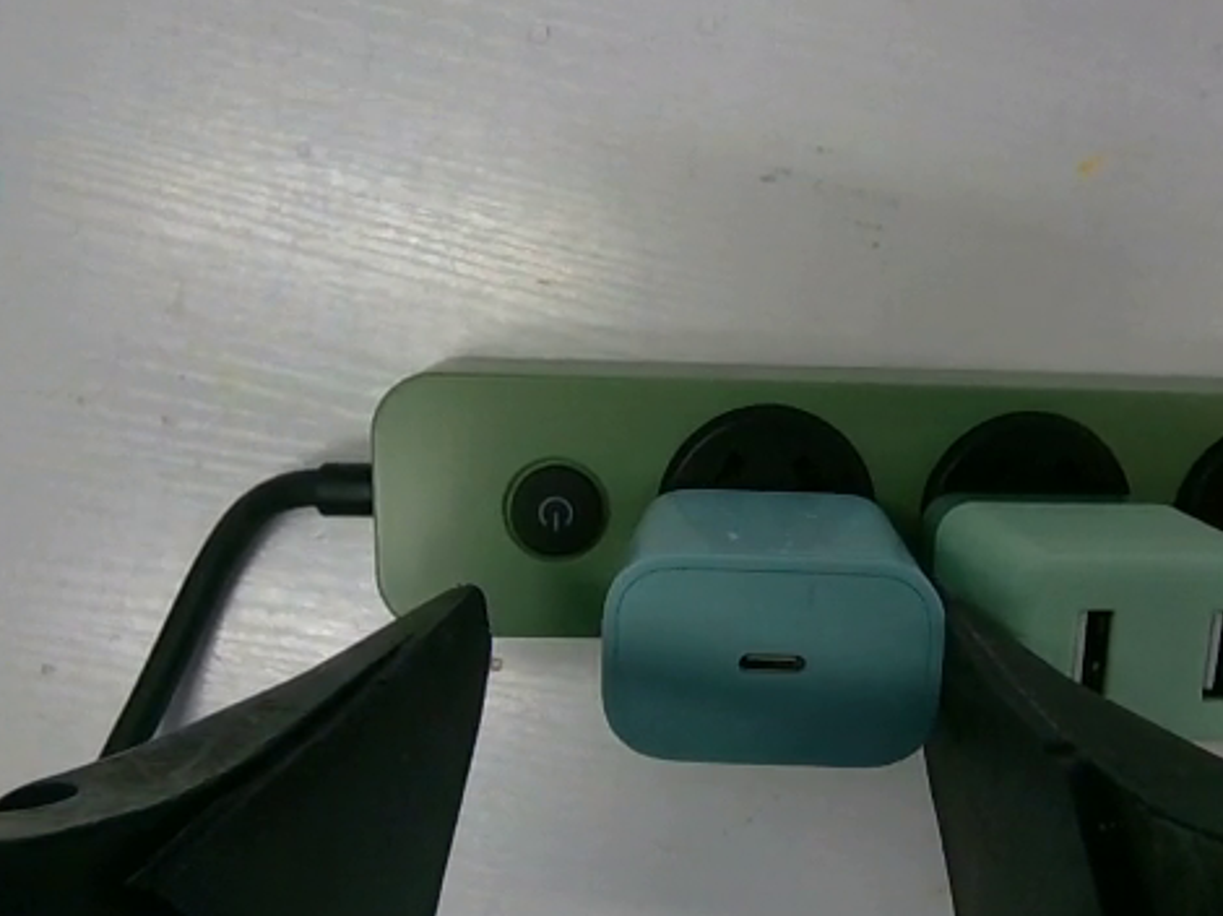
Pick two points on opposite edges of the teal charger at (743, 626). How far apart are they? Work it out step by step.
Real size ≈ 4.1 cm
Edges: (602, 622), (942, 633)
Apparent size = √((942 − 602)² + (633 − 622)²) = 340 px
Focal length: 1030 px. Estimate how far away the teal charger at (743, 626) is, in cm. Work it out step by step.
Depth = focal length × real size ÷ apparent size = 1030 × 4.1 ÷ 340 = 12.4 cm
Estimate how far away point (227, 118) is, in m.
0.186
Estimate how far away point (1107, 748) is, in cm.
8.8
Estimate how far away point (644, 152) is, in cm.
19.1
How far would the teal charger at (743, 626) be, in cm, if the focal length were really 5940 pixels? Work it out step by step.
Depth = focal length × real size ÷ apparent size = 5940 × 4.1 ÷ 340 = 71.6 cm
